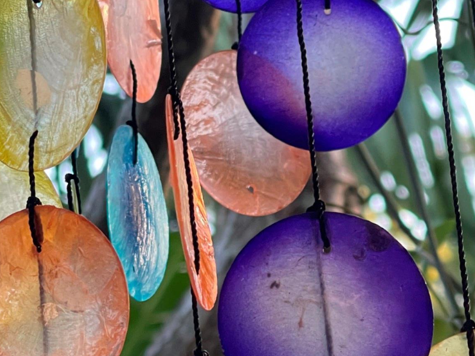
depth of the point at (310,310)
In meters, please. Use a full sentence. Measured from the camera, the point at (310,310) is 0.308 meters away.
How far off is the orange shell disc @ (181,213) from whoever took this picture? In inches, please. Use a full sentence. The distance between the lens and the orange shell disc @ (181,213) is 12.6 inches.
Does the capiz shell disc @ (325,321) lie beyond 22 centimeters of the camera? Yes.
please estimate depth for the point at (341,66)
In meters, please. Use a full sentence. In camera coordinates, the point at (341,66) has a depth of 0.344 meters.
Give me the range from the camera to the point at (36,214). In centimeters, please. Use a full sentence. From the viewpoint of this photo, the point at (36,214) is 31.4 centimeters away.
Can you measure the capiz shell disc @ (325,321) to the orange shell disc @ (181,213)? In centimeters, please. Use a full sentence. The Euclidean distance from the capiz shell disc @ (325,321) to the orange shell disc @ (181,213) measures 4.5 centimeters.
